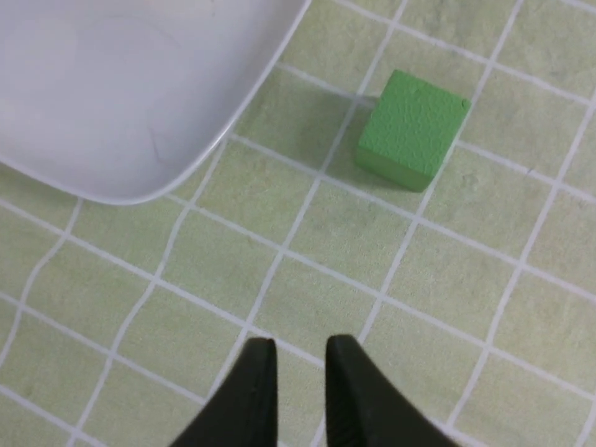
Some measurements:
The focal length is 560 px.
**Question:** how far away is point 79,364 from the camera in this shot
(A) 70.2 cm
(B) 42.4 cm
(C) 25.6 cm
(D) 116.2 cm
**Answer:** C

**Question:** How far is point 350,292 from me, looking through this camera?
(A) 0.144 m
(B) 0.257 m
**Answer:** B

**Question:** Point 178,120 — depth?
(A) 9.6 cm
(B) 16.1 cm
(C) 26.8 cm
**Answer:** C

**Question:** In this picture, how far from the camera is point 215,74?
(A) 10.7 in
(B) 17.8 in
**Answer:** A

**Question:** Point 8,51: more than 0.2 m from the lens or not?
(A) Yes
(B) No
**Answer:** A

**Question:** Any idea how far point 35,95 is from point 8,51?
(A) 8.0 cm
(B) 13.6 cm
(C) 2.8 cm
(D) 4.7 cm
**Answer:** C

